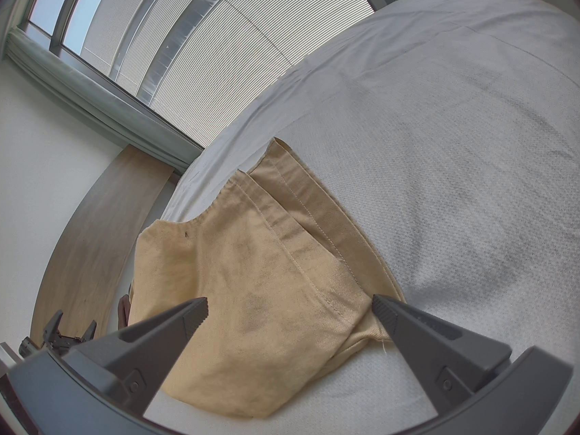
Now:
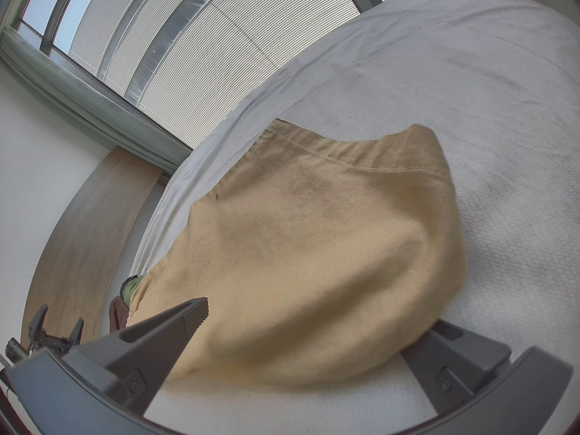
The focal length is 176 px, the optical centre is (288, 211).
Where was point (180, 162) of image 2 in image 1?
[191, 162]
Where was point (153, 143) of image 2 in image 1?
[165, 142]
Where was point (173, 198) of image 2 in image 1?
[182, 199]
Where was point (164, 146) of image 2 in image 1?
[176, 145]
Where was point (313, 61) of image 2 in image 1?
[323, 65]
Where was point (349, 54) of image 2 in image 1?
[359, 61]
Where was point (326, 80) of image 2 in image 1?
[333, 91]
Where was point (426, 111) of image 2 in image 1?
[436, 152]
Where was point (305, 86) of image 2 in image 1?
[311, 95]
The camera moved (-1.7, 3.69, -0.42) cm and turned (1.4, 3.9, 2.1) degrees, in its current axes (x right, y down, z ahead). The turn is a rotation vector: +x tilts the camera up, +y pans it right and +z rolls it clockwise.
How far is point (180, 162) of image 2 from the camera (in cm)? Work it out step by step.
Same point in image 1: (191, 162)
Lens distortion: too large to triangulate
Estimated depth ≈ 106.5 cm
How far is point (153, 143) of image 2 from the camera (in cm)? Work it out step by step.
Same point in image 1: (165, 142)
Lens distortion: too large to triangulate
Estimated depth ≈ 91.3 cm
